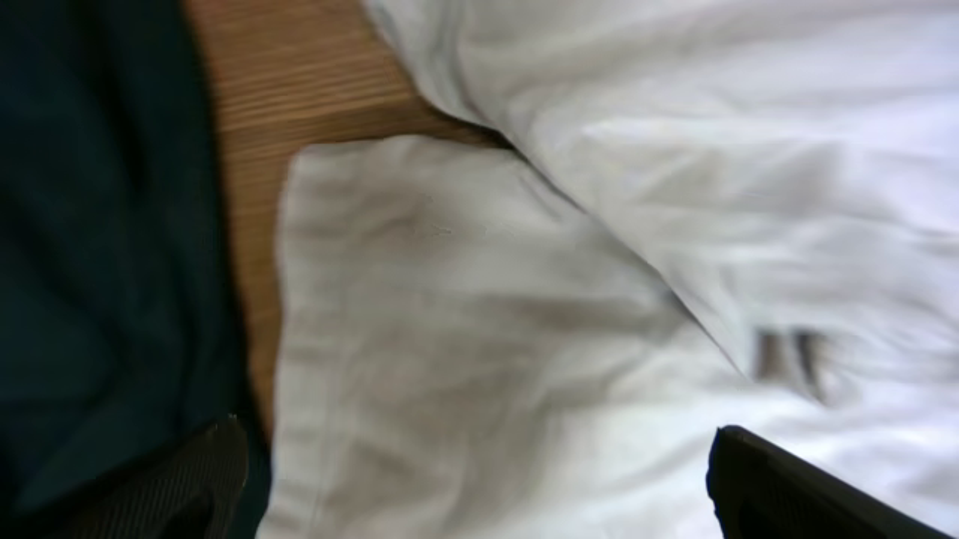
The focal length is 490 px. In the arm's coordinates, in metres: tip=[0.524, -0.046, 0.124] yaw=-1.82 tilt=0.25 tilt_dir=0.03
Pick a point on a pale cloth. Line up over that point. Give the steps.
Pale cloth: at (600, 330)
Where the gripper would land: (499, 289)
Gap right in the picture ≈ 0.046 m
Gap up in the picture ≈ -0.017 m
Picture right, in the arm's axes = (cos(yaw), sin(yaw)) = (cos(-1.82), sin(-1.82)) = (-0.247, -0.969)
Picture up, in the arm's axes = (-sin(yaw), cos(yaw)) = (0.969, -0.247)
Move = gap right × picture right + gap up × picture up = 0.046 × (-0.247, -0.969) + (-0.017) × (0.969, -0.247) = (-0.028, -0.040) m
Target = tip + move = (0.524, -0.046) + (-0.028, -0.040) = (0.496, -0.086) m
Distance to move = √((-0.028)² + (-0.040)²) = 0.049 m
Lined up before the move (within 0.02 m)? 0.049 ≥ 0.02, so no
